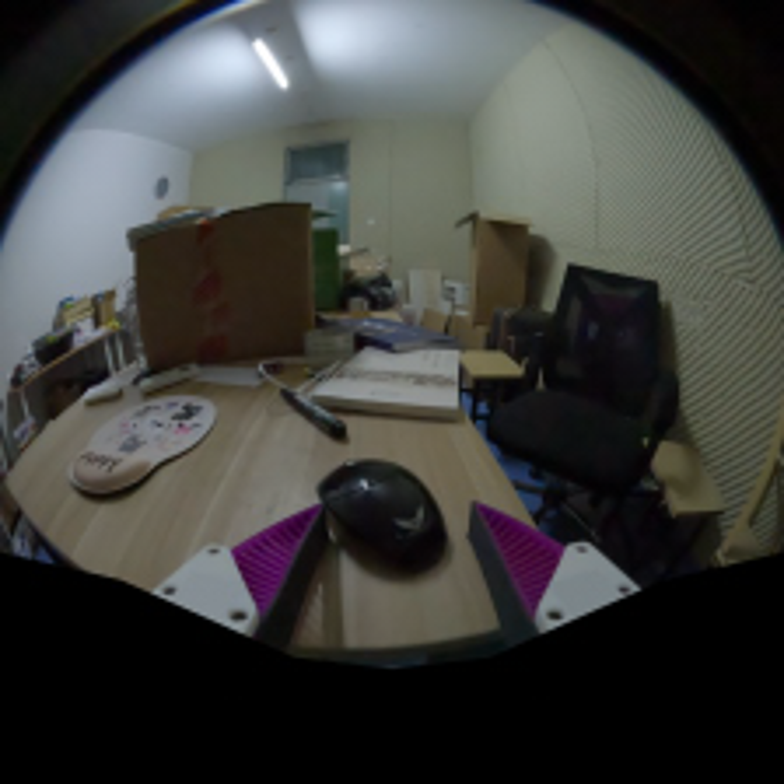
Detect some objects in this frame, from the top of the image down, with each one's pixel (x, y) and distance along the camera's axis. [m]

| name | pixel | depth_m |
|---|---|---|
| green box | [323, 239] | 0.977 |
| brown cardboard box | [495, 278] | 1.956 |
| brown cardboard box | [239, 285] | 0.528 |
| brown cardboard box | [460, 327] | 2.355 |
| wooden stool | [488, 369] | 1.416 |
| white book | [425, 383] | 0.410 |
| black office chair | [596, 400] | 1.003 |
| black computer mouse | [376, 505] | 0.178 |

